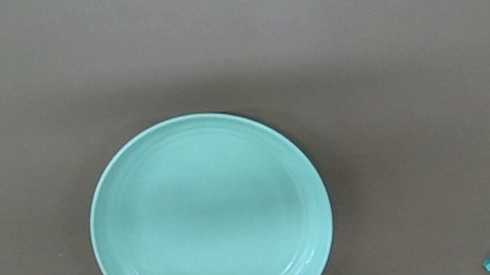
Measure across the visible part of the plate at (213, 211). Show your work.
Physical span ~ 19.8 cm
Opposite edges: (90, 225), (332, 225)
Apparent span = 332 - 90 = 242 px
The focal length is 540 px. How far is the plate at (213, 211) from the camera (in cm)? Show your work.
Distance = focal length * physical span / apparent span = 540 * 19.8 / 242 = 44.2 cm
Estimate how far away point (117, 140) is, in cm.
44.8
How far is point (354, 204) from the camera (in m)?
0.462
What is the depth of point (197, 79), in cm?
43.5
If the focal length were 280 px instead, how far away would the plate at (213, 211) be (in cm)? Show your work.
Distance = focal length * physical span / apparent span = 280 * 19.8 / 242 = 22.9 cm
